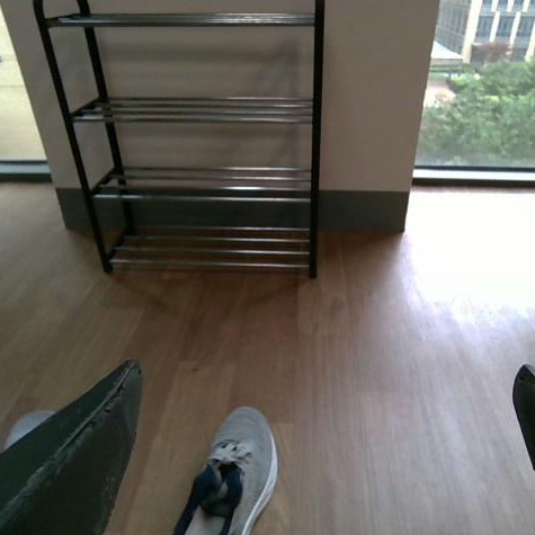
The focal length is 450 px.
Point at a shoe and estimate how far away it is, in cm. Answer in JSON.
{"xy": [230, 495], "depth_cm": 54.7}
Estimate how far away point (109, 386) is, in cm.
8.5
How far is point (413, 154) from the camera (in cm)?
111.2
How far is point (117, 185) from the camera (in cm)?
115.1
